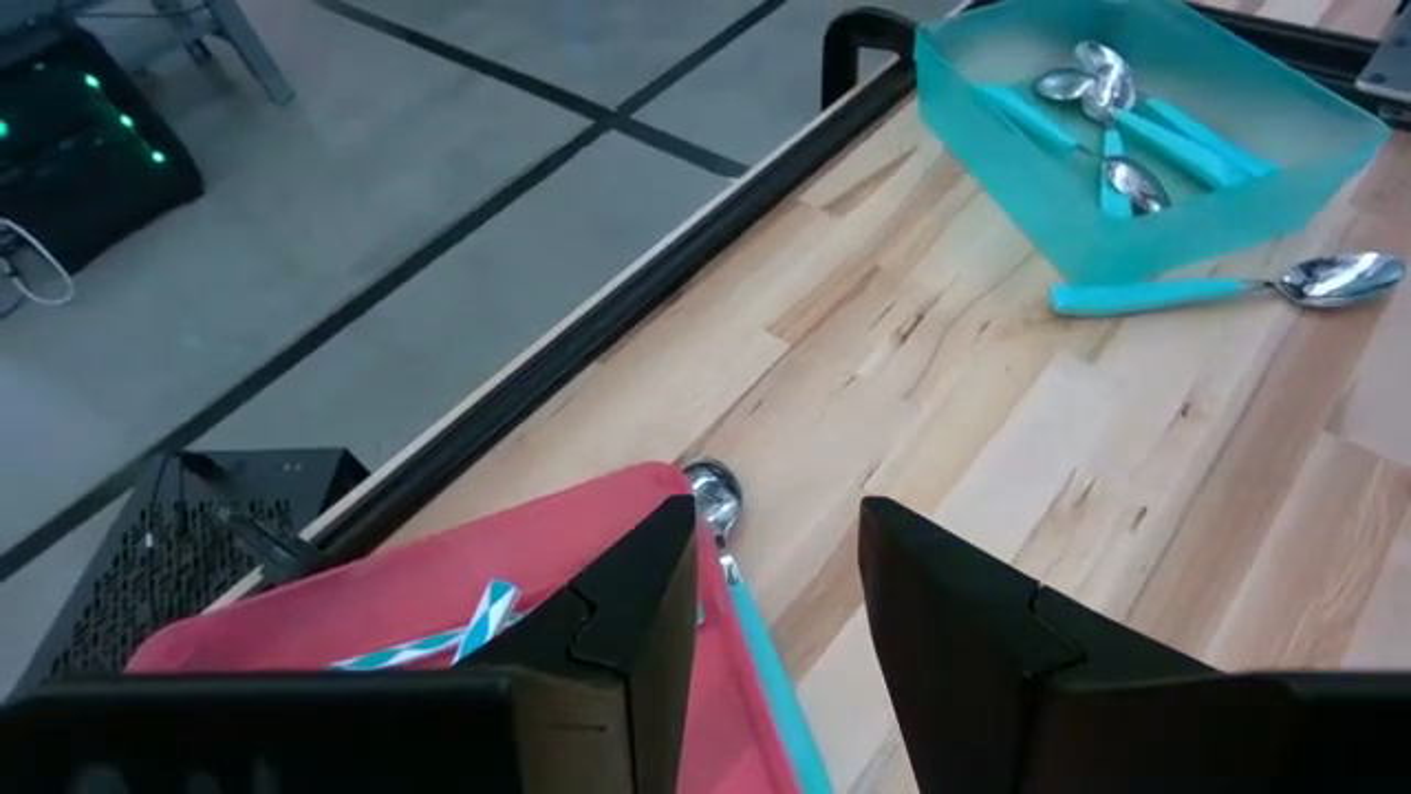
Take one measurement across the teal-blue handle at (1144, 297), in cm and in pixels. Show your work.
Actual size ≈ 11.8 cm
Edges: (1050, 302), (1246, 293)
Size in pixels = √((1246 - 1050)² + (302 - 293)²) = 196 px
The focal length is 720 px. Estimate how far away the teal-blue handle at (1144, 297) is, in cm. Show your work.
Distance from the camera = focal length · actual size / size in pixels = 720 · 11.8 / 196 = 43.3 cm
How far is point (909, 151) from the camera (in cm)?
55.3
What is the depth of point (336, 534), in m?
0.393
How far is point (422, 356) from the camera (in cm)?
167.0
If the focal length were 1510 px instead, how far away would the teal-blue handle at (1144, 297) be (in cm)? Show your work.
Distance from the camera = focal length · actual size / size in pixels = 1510 · 11.8 / 196 = 90.9 cm
